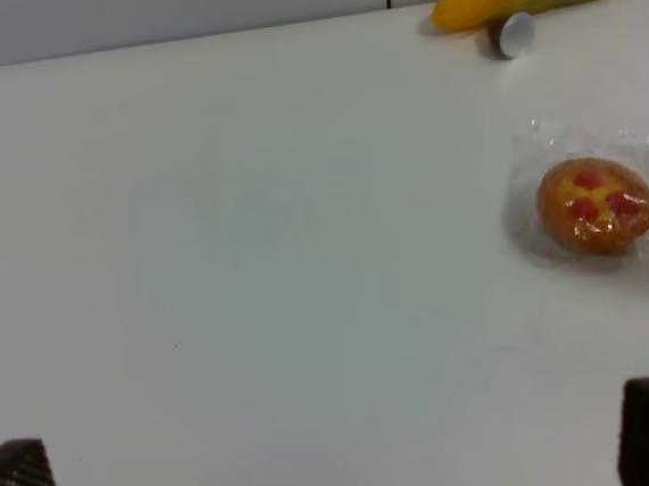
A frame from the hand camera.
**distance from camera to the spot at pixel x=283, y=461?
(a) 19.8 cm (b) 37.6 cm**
b

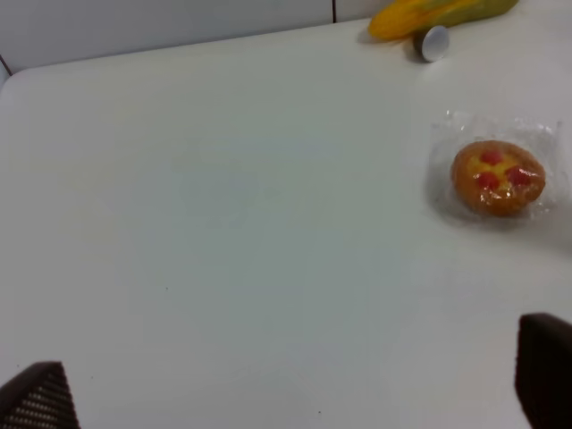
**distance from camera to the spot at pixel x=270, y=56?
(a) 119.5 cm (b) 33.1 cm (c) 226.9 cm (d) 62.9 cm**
d

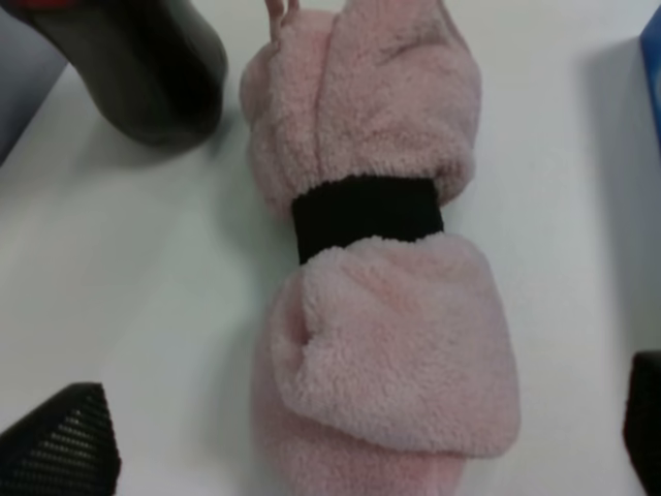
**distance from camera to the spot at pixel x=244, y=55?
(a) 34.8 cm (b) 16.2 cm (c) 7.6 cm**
a

